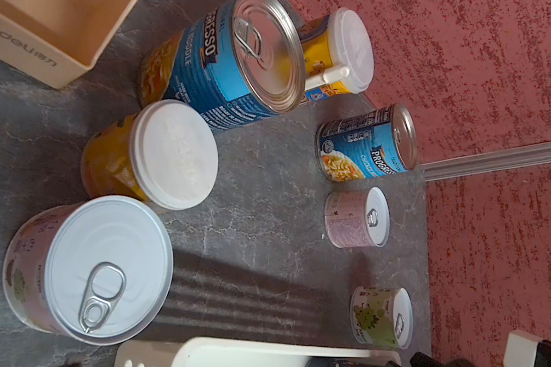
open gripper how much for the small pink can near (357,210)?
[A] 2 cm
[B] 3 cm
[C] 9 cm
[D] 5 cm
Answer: C
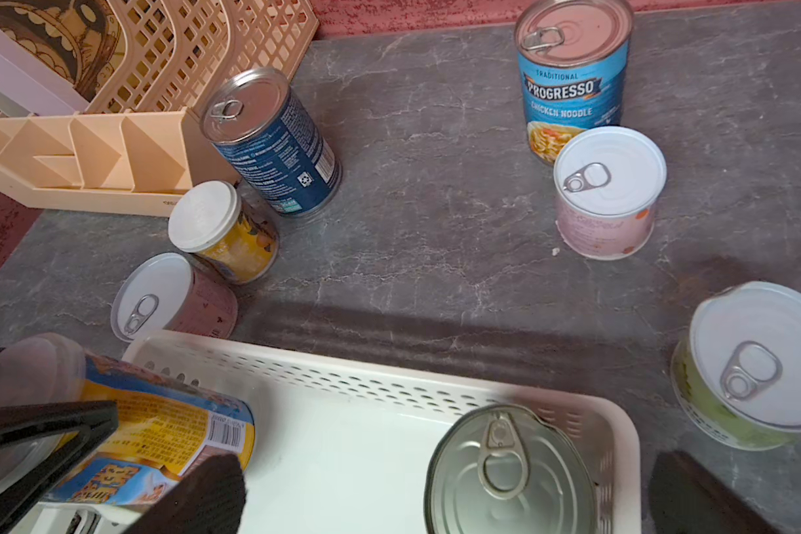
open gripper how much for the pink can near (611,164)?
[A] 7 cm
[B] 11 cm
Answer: A
